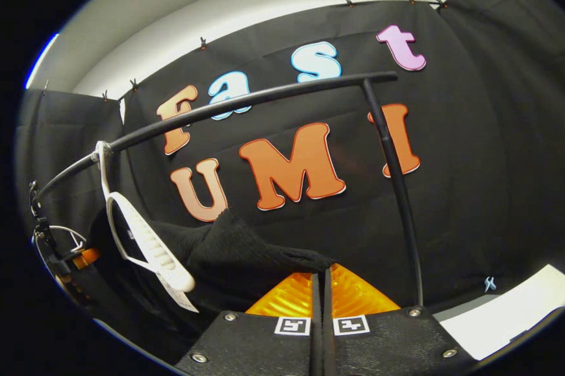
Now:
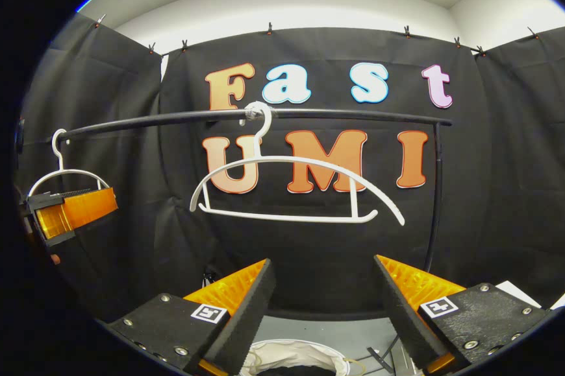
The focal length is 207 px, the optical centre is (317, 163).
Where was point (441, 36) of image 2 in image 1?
out of view
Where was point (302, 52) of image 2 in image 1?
[238, 56]
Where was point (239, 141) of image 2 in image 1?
[199, 167]
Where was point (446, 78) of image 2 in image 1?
[409, 37]
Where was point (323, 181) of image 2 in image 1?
[293, 191]
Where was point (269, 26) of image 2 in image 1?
[202, 41]
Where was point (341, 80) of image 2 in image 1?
[284, 72]
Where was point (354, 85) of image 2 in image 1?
[299, 73]
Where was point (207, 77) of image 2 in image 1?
[158, 110]
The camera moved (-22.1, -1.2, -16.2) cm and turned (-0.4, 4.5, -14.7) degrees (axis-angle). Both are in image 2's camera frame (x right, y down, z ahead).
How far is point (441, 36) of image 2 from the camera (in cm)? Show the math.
In image 1: out of view, so can't triangulate
Depth by eye ≈ 112.1 cm
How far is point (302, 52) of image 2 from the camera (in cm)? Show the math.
In image 1: (238, 56)
Lens distortion: too large to triangulate
Depth by eye ≈ 101.2 cm
